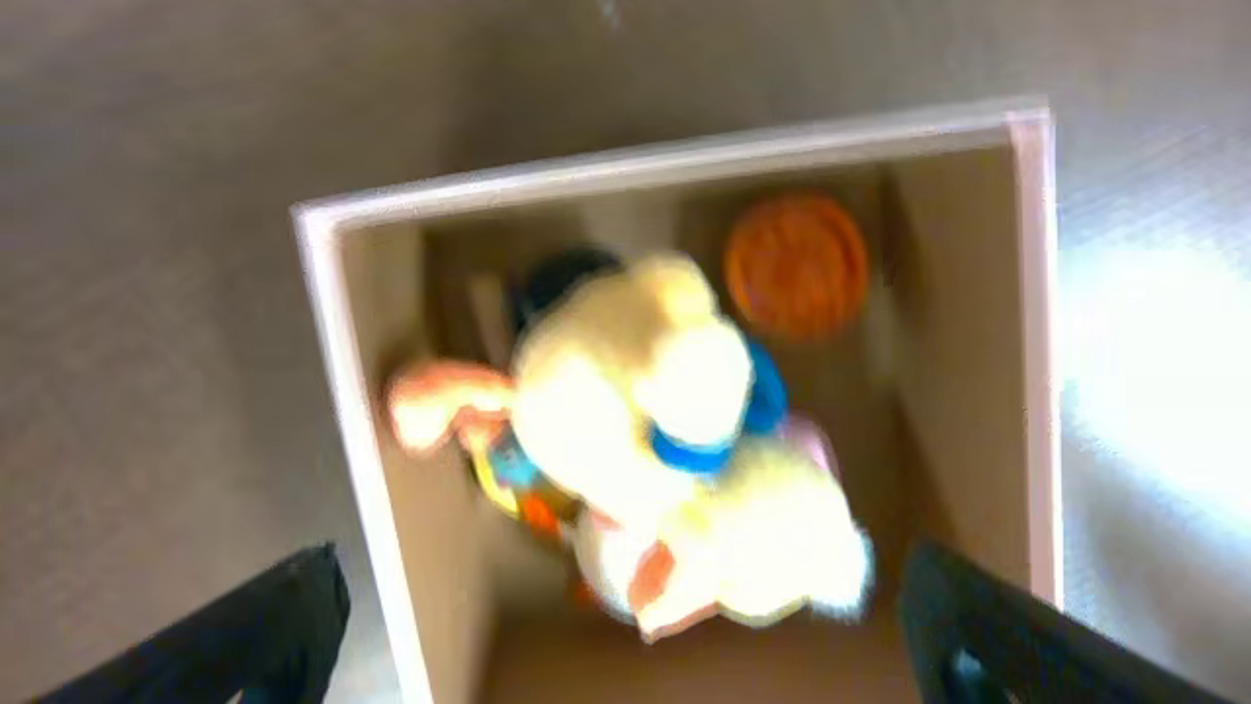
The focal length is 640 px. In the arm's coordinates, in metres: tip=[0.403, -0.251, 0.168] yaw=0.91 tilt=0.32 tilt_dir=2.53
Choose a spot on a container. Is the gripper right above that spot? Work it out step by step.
Container: pixel (927, 388)
Going straight down, the gripper lands at: (627, 435)
Error right in the picture ≈ 0.110 m
Error up in the picture ≈ 0.003 m
Picture right, in the arm's axes = (cos(yaw), sin(yaw)) = (cos(0.91), sin(0.91)) = (0.614, 0.790)
Picture up, in the arm's axes = (-sin(yaw), cos(yaw)) = (-0.790, 0.614)
Move = error right × picture right + error up × picture up = 0.110 × (0.614, 0.790) + 0.003 × (-0.790, 0.614) = (0.065, 0.089) m
New position = tip + move = (0.403, -0.251) + (0.065, 0.089) = (0.468, -0.162) m
Distance to move = √(0.065² + 0.089²) = 0.110 m
Lined up (within 0.02 m)? 0.110 ≥ 0.02, so no
